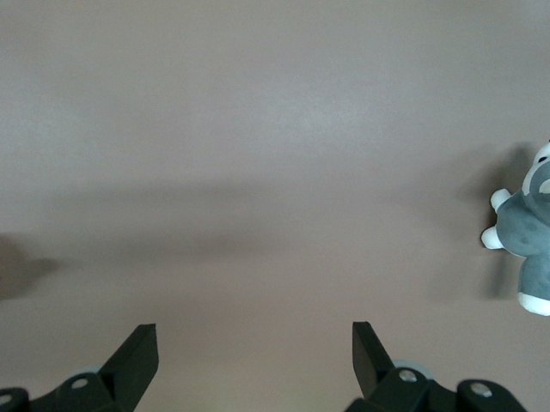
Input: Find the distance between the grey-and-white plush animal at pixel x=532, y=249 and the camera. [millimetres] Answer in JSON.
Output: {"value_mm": 530}
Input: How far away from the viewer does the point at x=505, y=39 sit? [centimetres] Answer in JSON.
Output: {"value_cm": 55.1}
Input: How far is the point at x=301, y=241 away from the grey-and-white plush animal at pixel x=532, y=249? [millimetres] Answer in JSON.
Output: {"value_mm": 374}
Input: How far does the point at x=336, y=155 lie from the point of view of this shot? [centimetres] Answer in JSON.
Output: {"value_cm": 57.7}
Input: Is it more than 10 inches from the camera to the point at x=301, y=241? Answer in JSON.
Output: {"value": true}
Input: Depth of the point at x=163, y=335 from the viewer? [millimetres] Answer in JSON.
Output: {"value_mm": 626}
